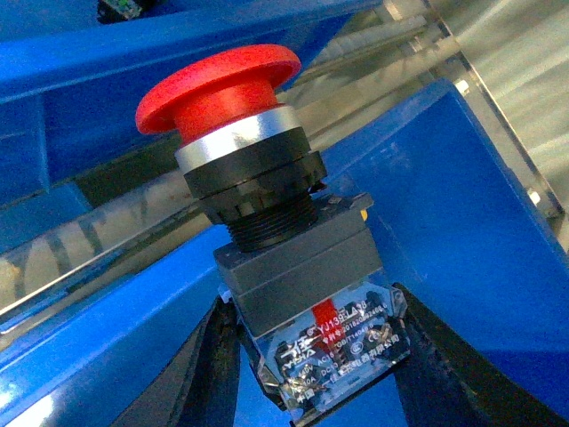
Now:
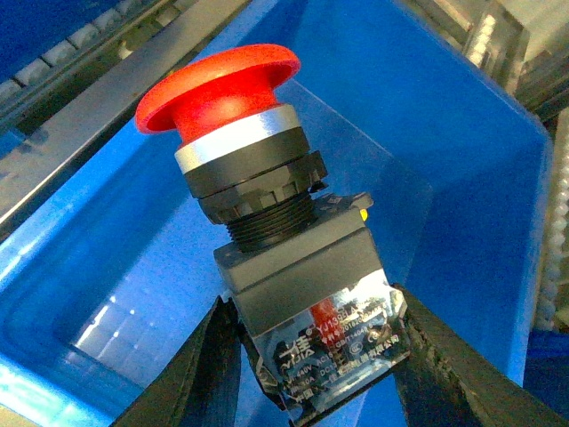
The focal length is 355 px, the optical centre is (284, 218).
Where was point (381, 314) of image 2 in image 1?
moved
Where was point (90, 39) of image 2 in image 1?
hidden
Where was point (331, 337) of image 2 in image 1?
moved
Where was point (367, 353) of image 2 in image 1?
moved
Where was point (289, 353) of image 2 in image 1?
moved
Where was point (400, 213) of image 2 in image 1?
hidden
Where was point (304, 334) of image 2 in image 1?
moved
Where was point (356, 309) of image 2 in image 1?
moved
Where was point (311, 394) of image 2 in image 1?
moved
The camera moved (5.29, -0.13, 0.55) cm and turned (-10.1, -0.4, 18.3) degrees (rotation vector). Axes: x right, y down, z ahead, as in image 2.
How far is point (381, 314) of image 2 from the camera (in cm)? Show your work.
In image 1: it moved, so can't triangulate
Depth by eye ≈ 8.2 cm
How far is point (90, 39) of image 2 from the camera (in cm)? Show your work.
In image 1: hidden, so can't triangulate
Depth by eye ≈ 39.7 cm
